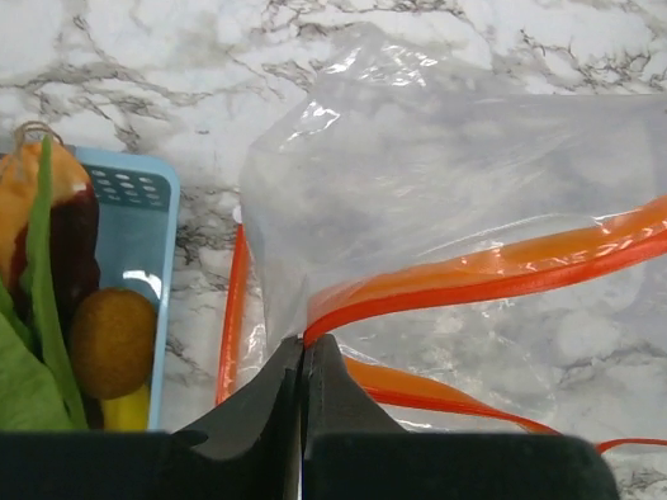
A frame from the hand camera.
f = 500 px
### Estimate the distance from the camera to the basket. Give it in centimetres. Roughly is fine. Reply in plain English.
It's roughly 34 cm from the lens.

### What's the span of the food at x=112, y=343 along its longest direction, in centimetres? Roughly is fine. Reply in plain English.
7 cm, roughly.

